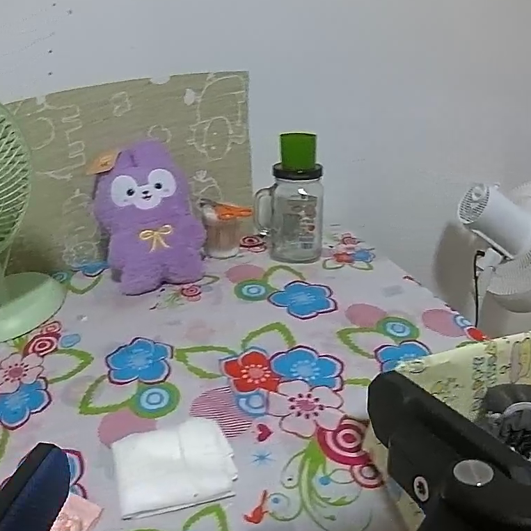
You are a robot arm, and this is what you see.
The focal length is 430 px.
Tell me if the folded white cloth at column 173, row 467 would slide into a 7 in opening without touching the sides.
yep
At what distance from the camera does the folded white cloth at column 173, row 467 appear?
approx. 30.0 cm
